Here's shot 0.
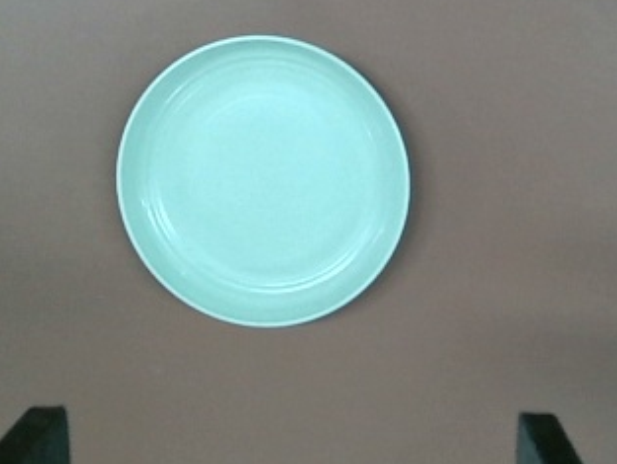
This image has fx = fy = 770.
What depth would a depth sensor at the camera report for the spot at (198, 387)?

0.586 m, roughly.

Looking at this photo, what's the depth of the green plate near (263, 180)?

Estimated at 0.535 m.

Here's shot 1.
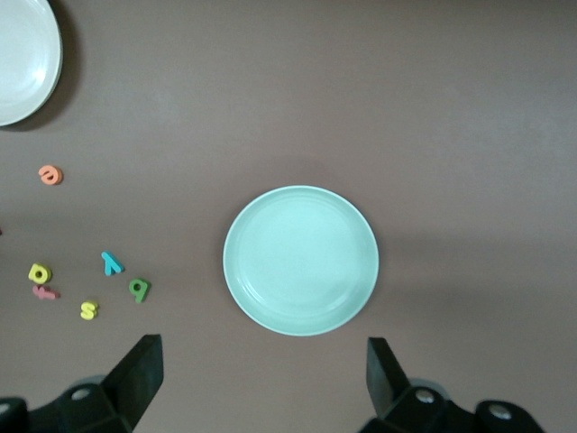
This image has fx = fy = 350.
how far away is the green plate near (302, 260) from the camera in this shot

0.467 m from the camera.

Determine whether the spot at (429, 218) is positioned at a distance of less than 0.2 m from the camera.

no

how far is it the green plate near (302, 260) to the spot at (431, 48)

Around 0.311 m.

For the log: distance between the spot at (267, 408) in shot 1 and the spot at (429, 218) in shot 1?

Approximately 0.357 m.

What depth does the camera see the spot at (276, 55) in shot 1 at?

0.436 m, roughly.

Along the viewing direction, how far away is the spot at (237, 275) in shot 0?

Approximately 0.553 m.

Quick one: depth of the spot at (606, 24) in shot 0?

It's about 0.487 m away.

